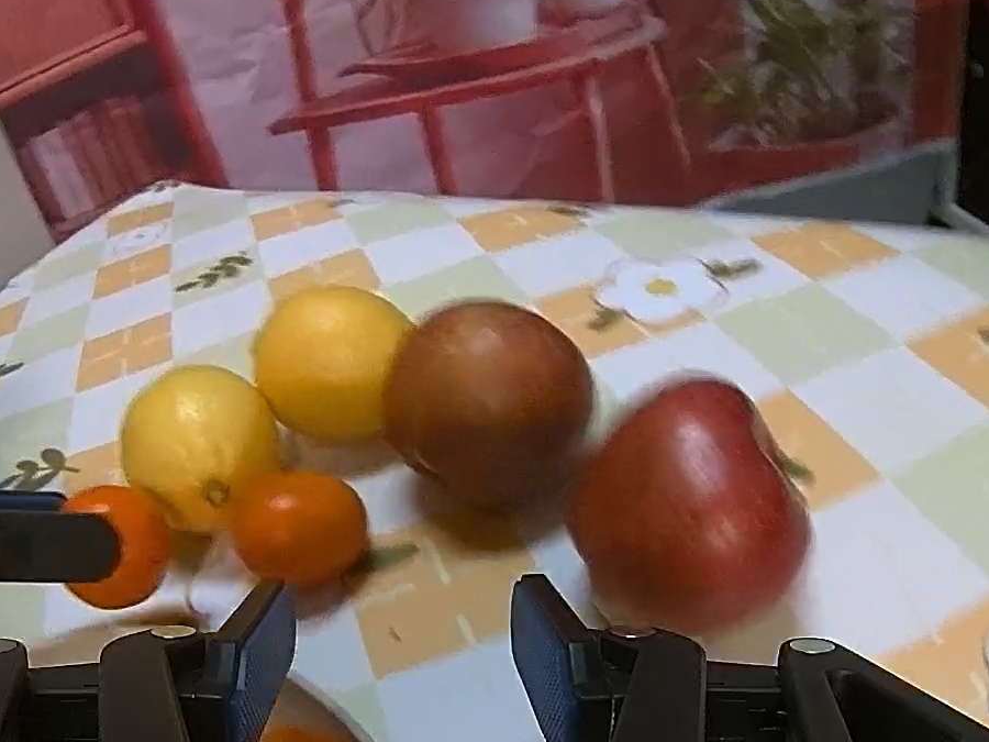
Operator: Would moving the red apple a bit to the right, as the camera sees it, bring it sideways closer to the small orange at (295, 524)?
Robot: No.
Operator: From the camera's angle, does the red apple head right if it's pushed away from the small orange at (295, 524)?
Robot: Yes.
